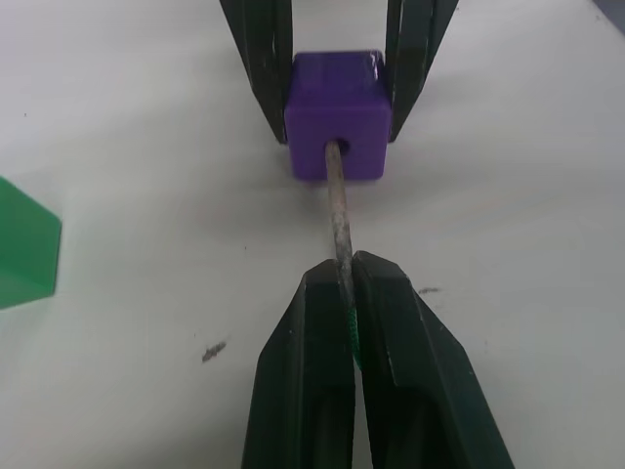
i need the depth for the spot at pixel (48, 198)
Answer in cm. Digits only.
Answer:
14.1
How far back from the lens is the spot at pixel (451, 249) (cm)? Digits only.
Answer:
11.3
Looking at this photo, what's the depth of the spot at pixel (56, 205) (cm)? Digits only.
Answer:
13.9
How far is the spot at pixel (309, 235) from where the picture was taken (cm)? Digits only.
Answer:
11.9
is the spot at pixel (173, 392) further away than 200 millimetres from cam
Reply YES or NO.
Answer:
NO.
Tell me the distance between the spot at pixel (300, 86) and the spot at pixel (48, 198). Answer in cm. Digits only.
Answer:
10.3
